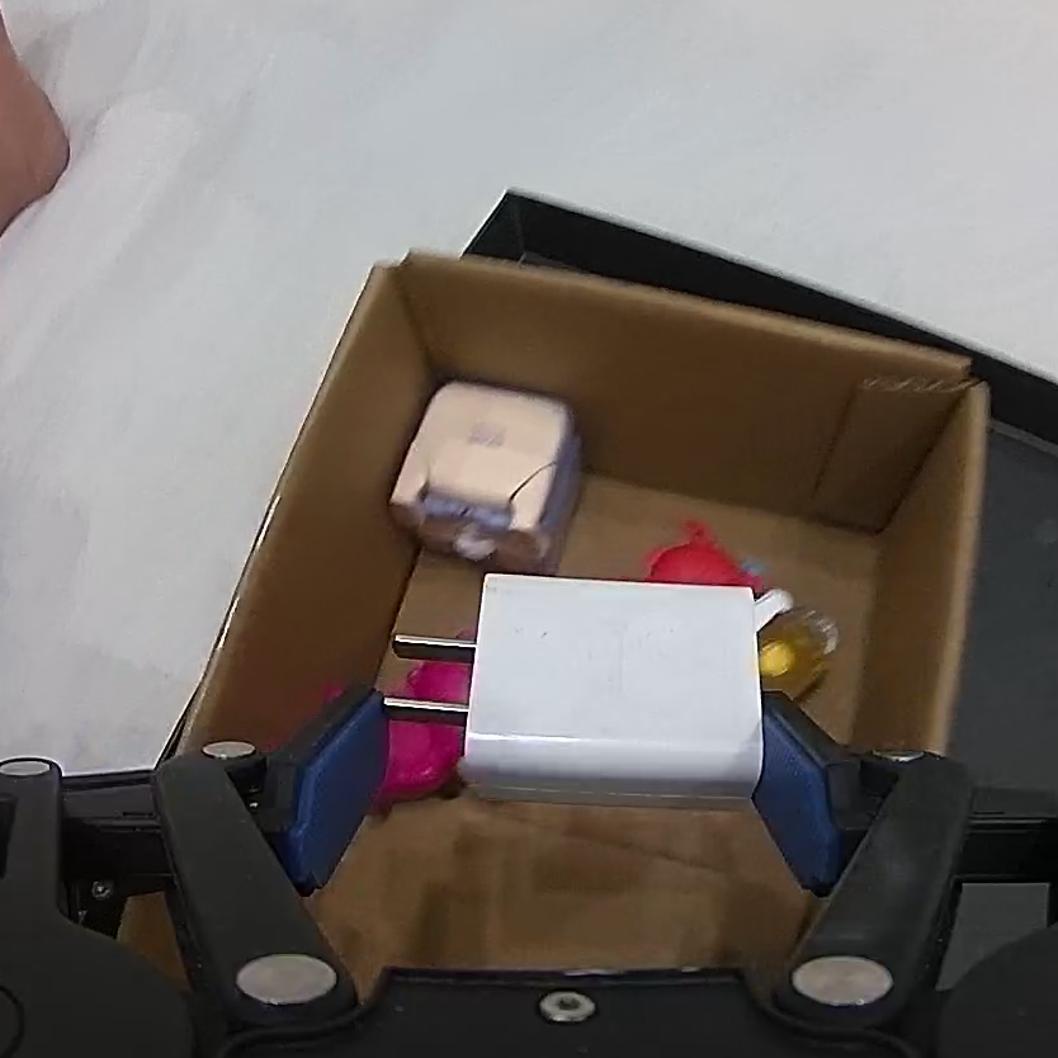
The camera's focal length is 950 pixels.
Question: Where in the image can you see any box?
Answer: (931, 558)

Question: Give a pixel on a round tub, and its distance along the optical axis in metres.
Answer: I can't answer that: there isn't a round tub in the photo.

